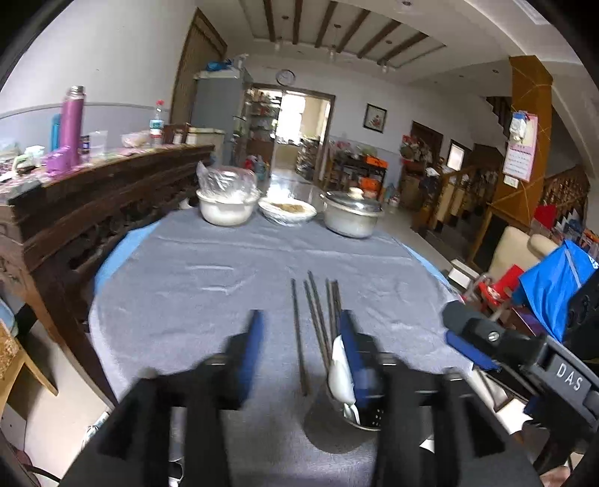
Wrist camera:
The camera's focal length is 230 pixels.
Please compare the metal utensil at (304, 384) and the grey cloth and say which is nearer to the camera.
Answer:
The metal utensil
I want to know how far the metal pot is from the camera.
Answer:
About 0.672 meters
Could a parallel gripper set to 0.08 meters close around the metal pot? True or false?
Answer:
False
